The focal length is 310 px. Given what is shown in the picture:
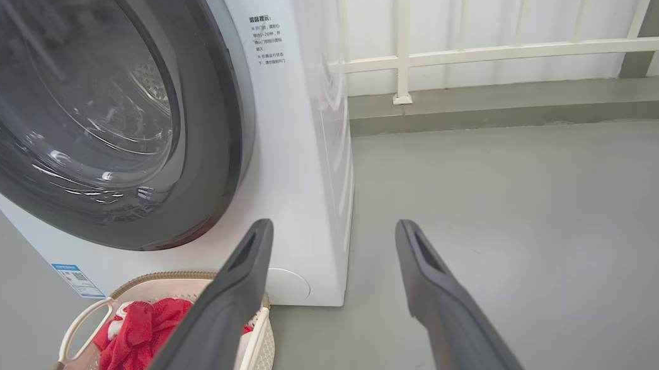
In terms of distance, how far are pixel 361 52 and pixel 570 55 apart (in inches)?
29.82

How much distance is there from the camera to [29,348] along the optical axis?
616mm

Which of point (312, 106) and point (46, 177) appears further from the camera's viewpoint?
point (46, 177)

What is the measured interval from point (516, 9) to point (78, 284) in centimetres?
153.3

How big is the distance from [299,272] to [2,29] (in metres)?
0.559

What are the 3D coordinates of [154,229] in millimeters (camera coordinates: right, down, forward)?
(-269, 68, 464)

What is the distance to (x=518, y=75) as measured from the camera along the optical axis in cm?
123.3

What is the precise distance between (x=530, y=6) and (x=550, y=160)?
562 millimetres

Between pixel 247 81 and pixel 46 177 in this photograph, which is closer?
pixel 247 81

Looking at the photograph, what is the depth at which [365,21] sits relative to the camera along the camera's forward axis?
114.6 cm

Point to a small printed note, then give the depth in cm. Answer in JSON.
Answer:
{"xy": [267, 39], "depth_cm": 32.5}

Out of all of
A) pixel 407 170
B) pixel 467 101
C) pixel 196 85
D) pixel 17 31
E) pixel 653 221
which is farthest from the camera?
pixel 467 101

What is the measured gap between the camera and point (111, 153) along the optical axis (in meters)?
0.485

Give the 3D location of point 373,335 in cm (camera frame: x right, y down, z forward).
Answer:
(7.8, 26.9, 55.5)

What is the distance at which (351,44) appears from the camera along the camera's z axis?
1.180 m

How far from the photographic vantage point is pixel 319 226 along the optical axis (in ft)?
1.553

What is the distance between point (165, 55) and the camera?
31.1 cm

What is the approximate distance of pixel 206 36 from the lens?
0.922ft
